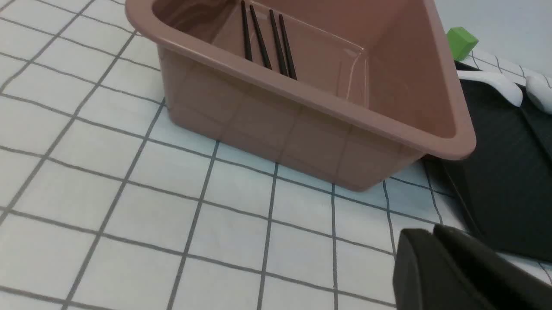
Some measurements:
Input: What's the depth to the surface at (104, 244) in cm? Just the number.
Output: 21.3
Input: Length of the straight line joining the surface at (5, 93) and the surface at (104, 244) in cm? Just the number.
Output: 13.0
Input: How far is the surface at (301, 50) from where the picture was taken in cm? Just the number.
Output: 42.6
